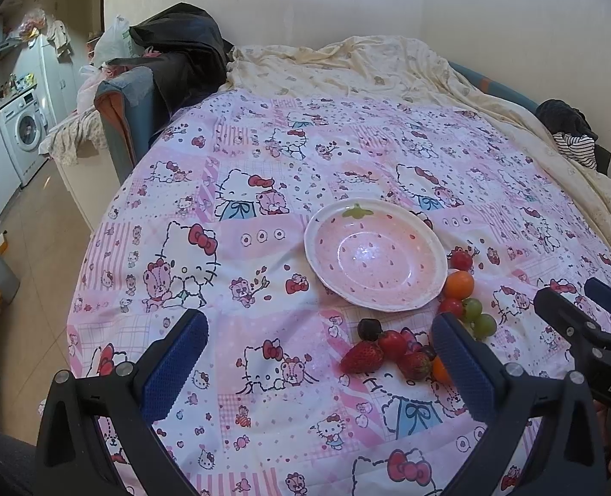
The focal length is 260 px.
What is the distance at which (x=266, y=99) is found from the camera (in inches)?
30.57

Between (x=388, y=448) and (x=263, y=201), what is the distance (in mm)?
345

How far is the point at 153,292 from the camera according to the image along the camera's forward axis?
27.9cm

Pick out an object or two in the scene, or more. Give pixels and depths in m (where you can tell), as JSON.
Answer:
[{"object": "washing machine", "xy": [22, 130]}, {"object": "Hello Kitty bedspread", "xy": [274, 202], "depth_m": 0.381}, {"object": "empty pink strawberry-pattern plate", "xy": [377, 258], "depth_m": 0.357}]

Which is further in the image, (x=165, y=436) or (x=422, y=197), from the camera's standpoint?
(x=422, y=197)

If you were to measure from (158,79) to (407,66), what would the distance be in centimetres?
127.6

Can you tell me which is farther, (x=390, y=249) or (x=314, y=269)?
(x=390, y=249)

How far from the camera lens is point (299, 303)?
0.928 feet

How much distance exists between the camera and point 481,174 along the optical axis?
0.50 metres

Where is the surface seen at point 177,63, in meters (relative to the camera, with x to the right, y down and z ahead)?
(-0.429, -0.591, 0.628)

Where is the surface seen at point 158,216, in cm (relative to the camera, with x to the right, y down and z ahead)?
(-20.4, -4.2, 32.4)

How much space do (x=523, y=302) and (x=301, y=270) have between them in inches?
12.40

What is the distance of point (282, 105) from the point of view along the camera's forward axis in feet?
2.43

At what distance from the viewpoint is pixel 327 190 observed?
1.378ft

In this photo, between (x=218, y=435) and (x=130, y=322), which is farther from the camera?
(x=130, y=322)

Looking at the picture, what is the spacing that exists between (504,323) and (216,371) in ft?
1.16

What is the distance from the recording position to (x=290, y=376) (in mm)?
232

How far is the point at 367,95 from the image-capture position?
87.1cm
